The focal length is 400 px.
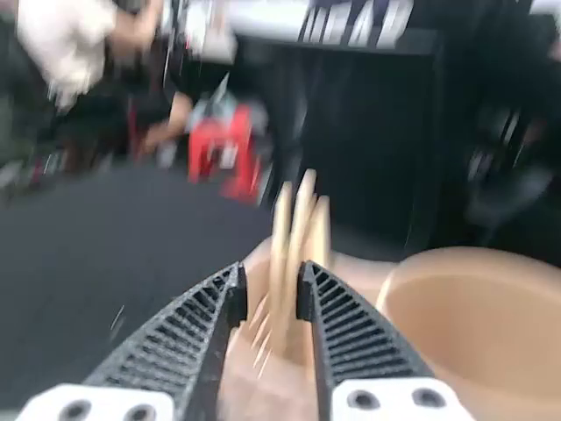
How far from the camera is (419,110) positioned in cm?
55.0

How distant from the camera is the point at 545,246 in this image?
0.595 meters

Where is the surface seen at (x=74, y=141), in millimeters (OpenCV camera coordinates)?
(-608, -189, 1207)

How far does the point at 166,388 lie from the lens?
79 millimetres

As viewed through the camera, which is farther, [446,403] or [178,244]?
[178,244]

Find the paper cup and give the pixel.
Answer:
(464, 298)

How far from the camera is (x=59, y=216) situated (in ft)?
1.580

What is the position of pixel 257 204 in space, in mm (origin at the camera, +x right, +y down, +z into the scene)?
(-24, 1, 506)

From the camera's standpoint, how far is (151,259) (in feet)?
1.361

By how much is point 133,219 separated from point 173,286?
0.128 m

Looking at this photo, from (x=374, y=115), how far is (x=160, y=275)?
1.244ft

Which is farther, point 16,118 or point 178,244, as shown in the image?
point 16,118

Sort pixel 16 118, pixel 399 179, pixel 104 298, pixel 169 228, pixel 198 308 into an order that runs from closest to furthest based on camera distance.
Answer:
pixel 198 308, pixel 104 298, pixel 169 228, pixel 399 179, pixel 16 118

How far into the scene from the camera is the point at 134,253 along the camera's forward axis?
0.422 meters

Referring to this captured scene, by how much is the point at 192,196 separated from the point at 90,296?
0.186 metres

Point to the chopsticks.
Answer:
[294, 219]

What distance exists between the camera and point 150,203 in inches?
19.77

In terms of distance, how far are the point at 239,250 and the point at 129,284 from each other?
0.116 meters

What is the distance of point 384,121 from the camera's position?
0.581 metres
